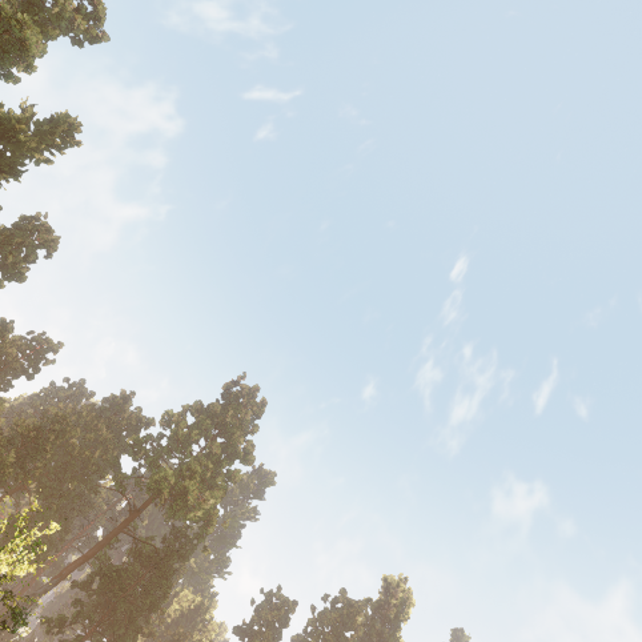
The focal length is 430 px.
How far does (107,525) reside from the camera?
67.6 metres

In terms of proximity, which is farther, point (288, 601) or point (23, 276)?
point (288, 601)

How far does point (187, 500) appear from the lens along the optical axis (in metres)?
56.5

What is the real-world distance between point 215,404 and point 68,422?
2074 centimetres

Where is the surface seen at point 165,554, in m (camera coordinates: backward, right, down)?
(-54.68, -21.67, 32.57)

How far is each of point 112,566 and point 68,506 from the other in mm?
11538

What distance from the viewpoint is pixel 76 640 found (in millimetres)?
43468

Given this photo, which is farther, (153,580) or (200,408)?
(200,408)

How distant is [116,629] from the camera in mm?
47586

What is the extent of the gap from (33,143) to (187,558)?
180 ft

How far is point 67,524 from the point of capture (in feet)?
183

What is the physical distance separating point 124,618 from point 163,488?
56.9ft

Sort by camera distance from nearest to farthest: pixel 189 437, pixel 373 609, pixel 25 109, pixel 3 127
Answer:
1. pixel 3 127
2. pixel 25 109
3. pixel 189 437
4. pixel 373 609

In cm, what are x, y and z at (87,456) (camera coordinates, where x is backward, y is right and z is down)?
(-5768, -3429, 1992)

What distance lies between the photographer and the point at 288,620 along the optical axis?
64.6m

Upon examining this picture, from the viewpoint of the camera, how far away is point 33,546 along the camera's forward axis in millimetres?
24247

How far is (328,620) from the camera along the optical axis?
66.0m

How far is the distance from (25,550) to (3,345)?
3568 centimetres

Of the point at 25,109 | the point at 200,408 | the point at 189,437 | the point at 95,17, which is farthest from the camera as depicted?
the point at 200,408

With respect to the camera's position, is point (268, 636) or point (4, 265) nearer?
point (4, 265)

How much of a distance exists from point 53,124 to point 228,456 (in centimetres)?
5085

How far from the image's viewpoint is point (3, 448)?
4513 cm

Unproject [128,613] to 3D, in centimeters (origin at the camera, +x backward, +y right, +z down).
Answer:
(-5044, -2525, 3832)
